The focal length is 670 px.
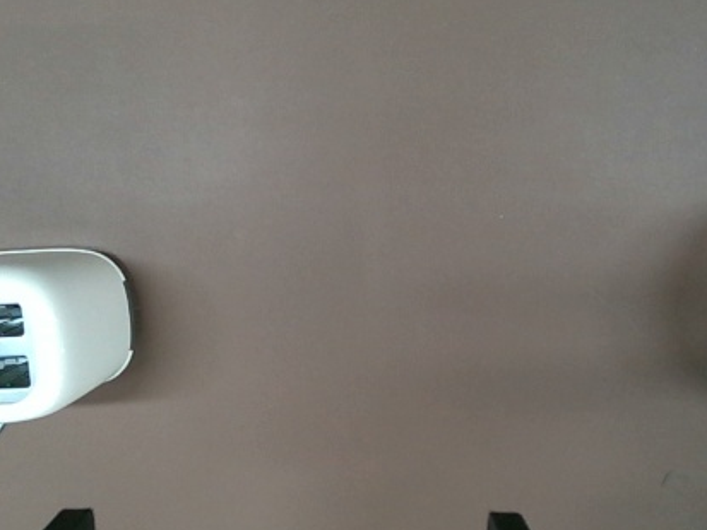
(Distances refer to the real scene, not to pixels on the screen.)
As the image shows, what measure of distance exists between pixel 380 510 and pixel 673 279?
37.2 centimetres

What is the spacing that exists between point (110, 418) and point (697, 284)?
1.983 feet

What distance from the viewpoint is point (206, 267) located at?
65.8 centimetres

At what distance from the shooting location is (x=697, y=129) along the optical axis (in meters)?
0.642

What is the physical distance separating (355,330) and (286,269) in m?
0.092

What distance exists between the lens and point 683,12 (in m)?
0.634

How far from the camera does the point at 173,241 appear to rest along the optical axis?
2.155 ft

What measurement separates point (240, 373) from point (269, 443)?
0.260ft

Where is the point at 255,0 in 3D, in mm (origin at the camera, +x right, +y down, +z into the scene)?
(-93, -250, 638)

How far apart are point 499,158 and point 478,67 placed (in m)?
0.087

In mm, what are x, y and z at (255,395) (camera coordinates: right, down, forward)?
(-100, 134, 669)

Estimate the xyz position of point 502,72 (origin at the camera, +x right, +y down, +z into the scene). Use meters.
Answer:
(0.140, -0.181, 0.640)

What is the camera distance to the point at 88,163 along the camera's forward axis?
652 millimetres

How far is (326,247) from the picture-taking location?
2.150 ft

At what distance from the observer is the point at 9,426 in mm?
675

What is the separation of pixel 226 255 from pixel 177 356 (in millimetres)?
116

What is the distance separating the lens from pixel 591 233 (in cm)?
65.2

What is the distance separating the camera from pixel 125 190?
653mm
